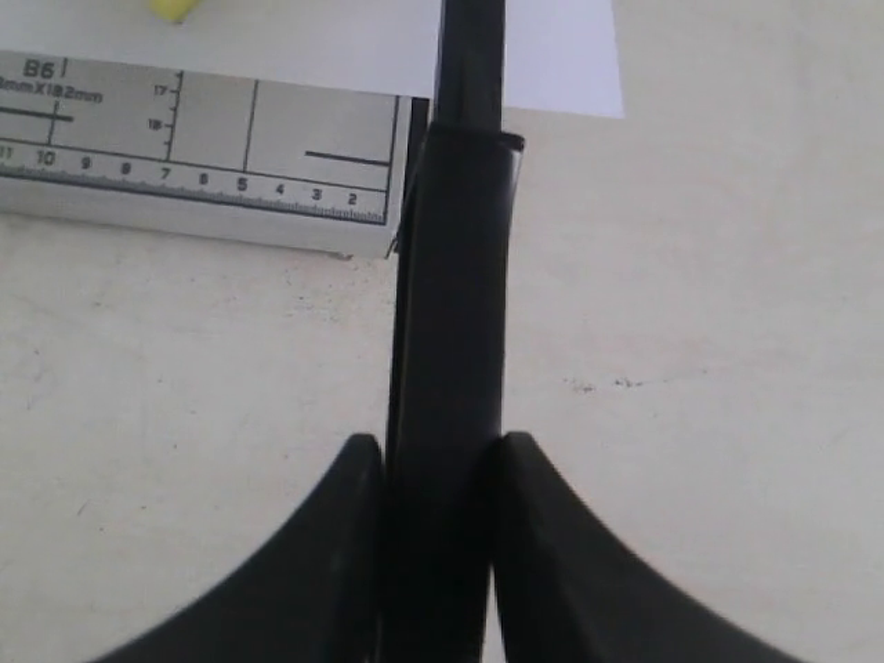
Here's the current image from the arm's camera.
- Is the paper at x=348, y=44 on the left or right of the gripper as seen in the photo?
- Left.
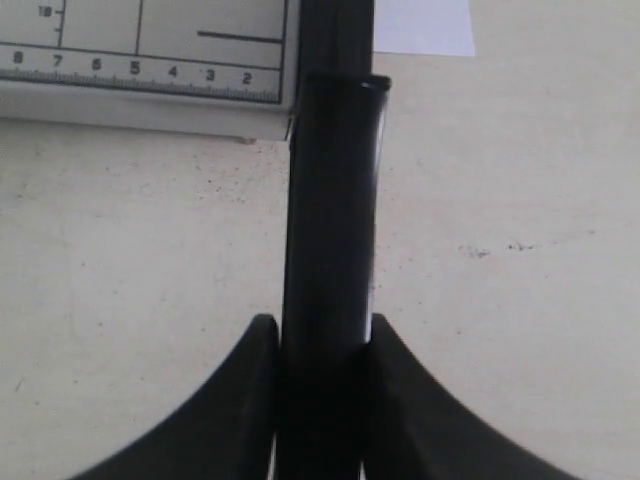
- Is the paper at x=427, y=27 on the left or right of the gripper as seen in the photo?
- Right.
